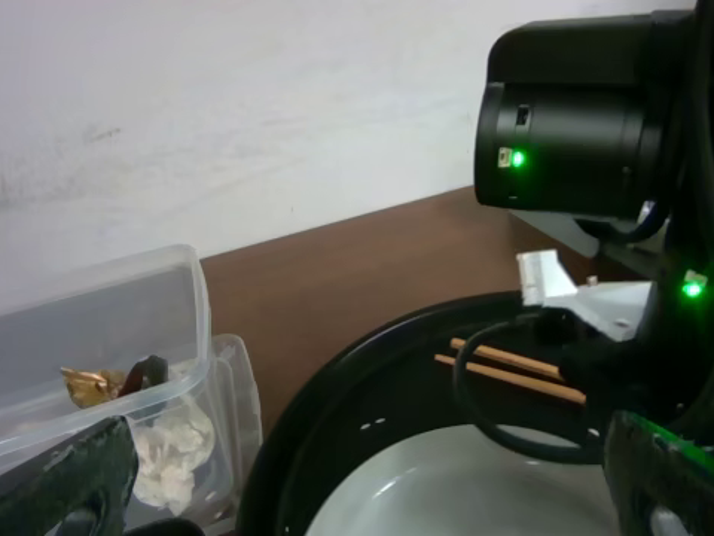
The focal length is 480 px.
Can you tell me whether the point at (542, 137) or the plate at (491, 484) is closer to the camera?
The point at (542, 137).
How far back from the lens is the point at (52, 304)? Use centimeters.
36.3 centimeters.
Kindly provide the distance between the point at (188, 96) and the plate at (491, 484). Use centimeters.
48.6 centimeters.
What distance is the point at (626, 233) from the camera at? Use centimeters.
16.7 centimeters.
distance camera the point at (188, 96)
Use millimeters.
536 millimeters.
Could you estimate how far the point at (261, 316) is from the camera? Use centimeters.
47.7 centimeters.
